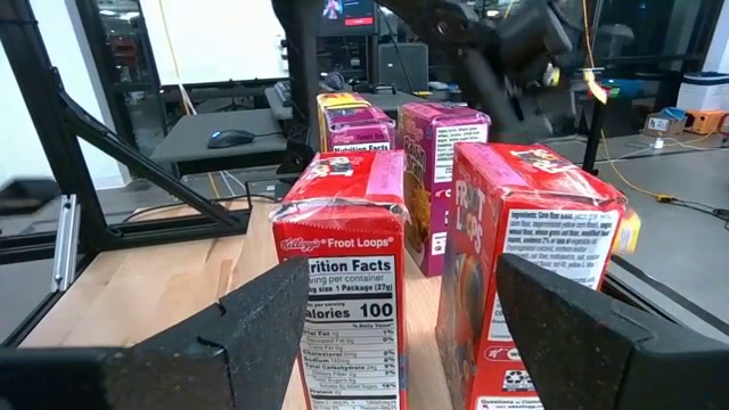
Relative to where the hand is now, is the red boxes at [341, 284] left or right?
Left
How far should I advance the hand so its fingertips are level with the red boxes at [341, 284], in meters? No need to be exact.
0.01 m
